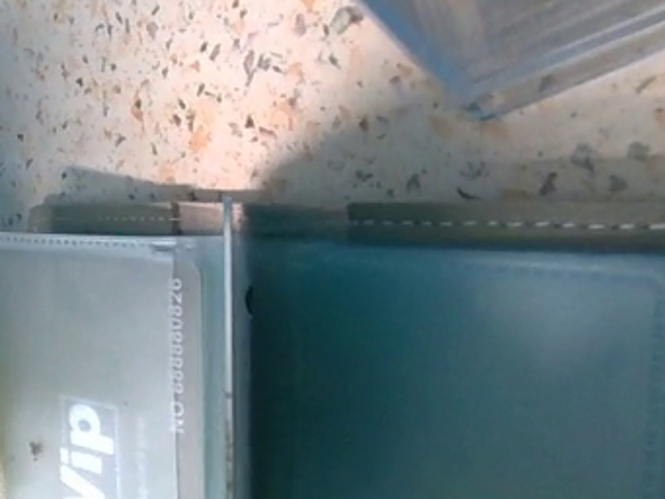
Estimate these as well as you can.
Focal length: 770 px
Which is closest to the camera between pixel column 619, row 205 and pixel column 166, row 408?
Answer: pixel column 619, row 205
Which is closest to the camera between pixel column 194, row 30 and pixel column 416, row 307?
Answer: pixel column 416, row 307
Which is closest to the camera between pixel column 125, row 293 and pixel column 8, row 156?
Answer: pixel column 125, row 293
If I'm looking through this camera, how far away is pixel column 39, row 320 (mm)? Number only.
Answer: 141
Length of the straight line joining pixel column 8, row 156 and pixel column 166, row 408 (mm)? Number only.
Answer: 98
